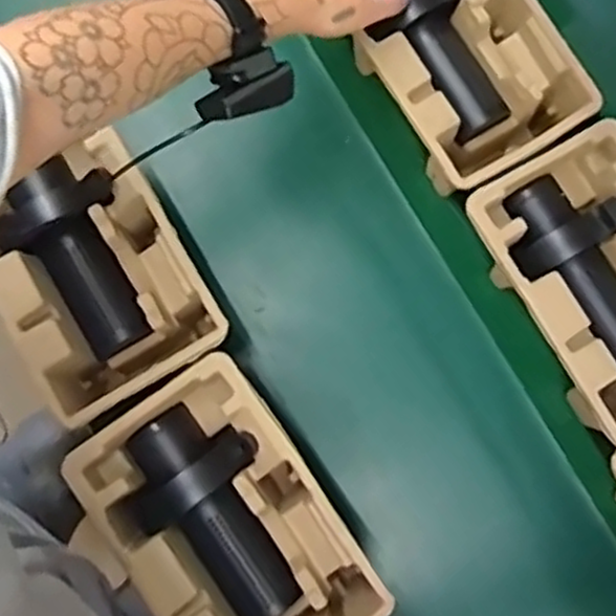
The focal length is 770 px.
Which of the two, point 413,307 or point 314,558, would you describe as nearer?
point 314,558

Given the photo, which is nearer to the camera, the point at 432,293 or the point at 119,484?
the point at 119,484

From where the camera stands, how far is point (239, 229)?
2.874 ft

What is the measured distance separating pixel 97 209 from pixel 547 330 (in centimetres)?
36.0

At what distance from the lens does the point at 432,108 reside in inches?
23.95

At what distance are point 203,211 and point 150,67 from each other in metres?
0.440

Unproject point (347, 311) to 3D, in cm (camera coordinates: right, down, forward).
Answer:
(4.4, 0.3, 86.5)

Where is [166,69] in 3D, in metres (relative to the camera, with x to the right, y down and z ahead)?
(-0.085, -0.142, 0.448)

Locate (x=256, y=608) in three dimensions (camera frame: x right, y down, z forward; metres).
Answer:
(-0.037, 0.218, 0.590)

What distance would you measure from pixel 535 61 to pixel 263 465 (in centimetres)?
39.8

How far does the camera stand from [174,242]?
0.604 m

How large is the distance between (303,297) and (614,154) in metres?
0.387

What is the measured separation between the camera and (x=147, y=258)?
2.069 ft

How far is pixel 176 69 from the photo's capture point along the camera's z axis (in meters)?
0.455

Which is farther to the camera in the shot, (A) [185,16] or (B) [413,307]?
(B) [413,307]

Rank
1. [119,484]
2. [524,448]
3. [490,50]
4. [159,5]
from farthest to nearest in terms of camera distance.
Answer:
[524,448] → [490,50] → [119,484] → [159,5]

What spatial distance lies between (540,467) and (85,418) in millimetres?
444

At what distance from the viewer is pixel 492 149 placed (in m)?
0.660

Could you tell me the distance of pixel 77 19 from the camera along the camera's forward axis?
1.316 feet

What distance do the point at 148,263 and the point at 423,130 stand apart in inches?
9.83

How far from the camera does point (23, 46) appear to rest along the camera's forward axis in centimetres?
37.4

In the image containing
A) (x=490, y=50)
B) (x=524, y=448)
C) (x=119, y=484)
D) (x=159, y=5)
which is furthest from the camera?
(x=524, y=448)

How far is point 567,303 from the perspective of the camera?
0.596 metres
